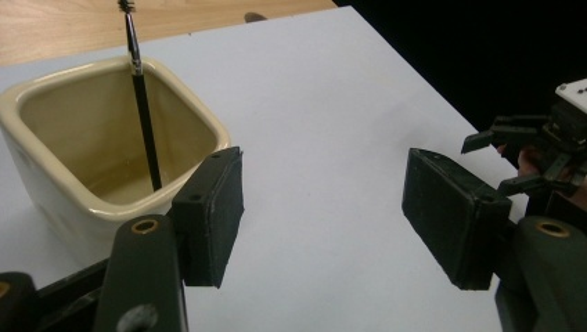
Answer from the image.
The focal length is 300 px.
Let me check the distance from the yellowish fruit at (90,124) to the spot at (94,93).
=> no yellowish fruit in view
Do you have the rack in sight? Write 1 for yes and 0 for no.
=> 0
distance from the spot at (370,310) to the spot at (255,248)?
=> 12 centimetres
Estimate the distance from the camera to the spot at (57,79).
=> 14 centimetres
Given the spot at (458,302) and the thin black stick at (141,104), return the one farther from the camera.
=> the spot at (458,302)
